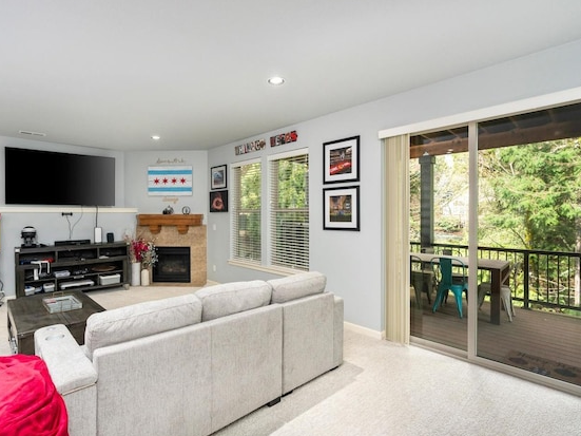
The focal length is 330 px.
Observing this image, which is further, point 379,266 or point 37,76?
point 379,266

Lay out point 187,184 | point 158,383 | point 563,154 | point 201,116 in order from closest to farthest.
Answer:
point 158,383
point 563,154
point 201,116
point 187,184

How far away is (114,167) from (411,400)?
6.02 metres

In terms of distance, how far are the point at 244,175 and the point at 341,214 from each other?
7.33 ft

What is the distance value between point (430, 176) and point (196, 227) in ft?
14.5

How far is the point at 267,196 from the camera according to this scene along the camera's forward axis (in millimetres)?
5135

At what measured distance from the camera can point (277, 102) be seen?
12.2 ft

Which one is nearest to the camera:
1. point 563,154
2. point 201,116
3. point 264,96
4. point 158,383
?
point 158,383

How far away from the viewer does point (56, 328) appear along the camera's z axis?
1964 mm

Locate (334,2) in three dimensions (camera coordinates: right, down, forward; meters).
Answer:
(0.26, -1.26, 1.97)

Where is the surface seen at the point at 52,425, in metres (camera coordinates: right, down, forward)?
(-0.92, 0.80, 1.25)

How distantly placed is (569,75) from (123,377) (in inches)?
140

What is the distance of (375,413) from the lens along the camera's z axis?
2.30 meters

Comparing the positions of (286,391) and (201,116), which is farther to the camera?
(201,116)

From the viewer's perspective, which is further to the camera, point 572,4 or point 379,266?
point 379,266

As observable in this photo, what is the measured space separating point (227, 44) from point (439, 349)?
11.0ft

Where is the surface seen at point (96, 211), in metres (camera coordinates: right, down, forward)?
(-3.57, -0.12, 5.98)

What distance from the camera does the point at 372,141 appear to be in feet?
12.2

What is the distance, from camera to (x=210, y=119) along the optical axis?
434 cm

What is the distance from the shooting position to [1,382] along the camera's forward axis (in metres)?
1.35

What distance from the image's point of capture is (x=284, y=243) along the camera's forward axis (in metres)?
4.97

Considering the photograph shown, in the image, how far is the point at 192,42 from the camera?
2370 millimetres

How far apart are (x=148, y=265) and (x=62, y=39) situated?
4.67 m
